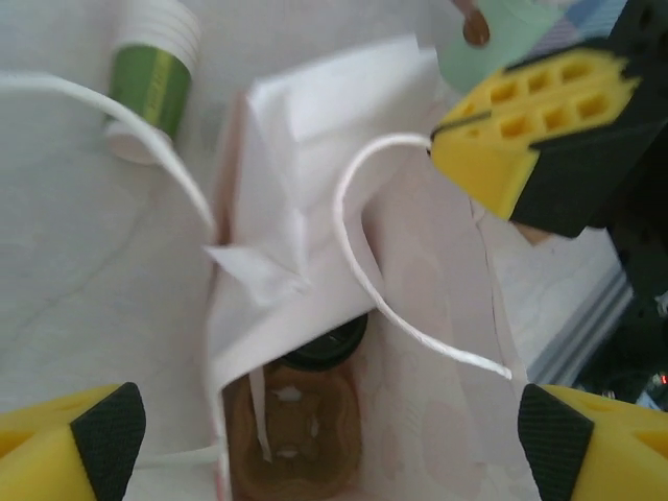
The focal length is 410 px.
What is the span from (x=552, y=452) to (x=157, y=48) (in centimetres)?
45.2

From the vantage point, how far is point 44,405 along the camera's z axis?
0.259 feet

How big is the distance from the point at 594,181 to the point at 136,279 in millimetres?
377

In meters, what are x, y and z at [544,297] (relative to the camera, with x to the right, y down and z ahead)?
(0.281, 0.060, 0.530)

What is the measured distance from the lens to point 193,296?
401 mm

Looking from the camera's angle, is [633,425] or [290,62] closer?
[633,425]

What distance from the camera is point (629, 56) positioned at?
13.9 centimetres

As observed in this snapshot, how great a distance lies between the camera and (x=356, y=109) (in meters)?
0.183

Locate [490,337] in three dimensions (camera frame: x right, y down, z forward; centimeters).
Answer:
(7.5, 4.0, 18.9)

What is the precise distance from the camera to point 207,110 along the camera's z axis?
487mm

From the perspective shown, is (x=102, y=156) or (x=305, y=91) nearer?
(x=305, y=91)

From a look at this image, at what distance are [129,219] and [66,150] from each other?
0.101 metres

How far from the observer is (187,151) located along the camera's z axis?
45.8 centimetres

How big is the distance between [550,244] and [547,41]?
1.280 ft

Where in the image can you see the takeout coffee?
(326,344)

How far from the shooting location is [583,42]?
0.498 feet

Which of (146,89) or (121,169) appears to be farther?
(121,169)

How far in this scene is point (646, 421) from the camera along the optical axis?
0.072 meters
